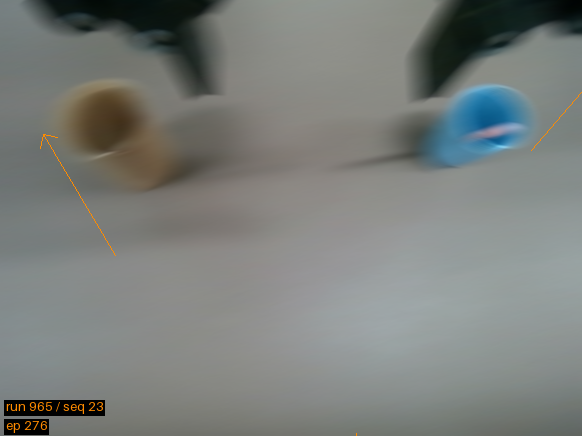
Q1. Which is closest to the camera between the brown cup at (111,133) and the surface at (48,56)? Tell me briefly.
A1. the brown cup at (111,133)

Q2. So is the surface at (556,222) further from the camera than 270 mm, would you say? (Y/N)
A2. Y

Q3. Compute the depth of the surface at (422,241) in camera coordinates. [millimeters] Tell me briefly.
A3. Roughly 466 mm.

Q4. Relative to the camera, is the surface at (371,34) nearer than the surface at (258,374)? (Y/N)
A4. N

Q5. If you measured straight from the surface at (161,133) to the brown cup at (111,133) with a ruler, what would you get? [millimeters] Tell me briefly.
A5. Roughly 68 mm.

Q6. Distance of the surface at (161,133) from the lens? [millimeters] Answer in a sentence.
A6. I'd estimate 463 mm.

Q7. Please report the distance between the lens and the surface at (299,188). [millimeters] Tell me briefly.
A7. Roughly 466 mm.

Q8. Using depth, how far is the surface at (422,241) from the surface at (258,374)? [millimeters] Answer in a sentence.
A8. That's roughly 269 mm.

